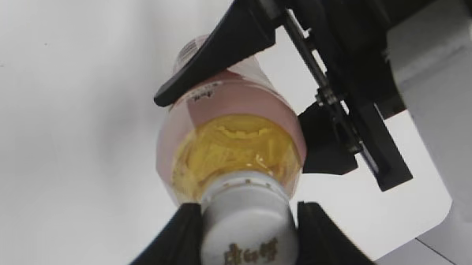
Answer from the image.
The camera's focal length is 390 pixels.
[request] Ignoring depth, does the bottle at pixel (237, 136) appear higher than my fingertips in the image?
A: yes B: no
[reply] A
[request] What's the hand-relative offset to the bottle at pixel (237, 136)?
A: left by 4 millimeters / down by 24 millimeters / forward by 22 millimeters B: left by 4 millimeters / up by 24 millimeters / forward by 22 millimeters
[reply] B
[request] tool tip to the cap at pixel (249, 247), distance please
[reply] 18 millimeters.
